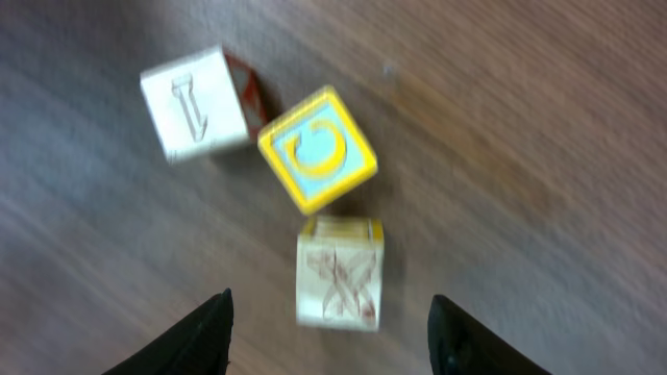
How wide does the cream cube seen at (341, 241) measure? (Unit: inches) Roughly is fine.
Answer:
I'd estimate 1in.
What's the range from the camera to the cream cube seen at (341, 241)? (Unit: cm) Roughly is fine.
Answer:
It's 11cm away.
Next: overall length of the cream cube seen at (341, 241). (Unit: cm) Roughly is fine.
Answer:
Maybe 4cm.
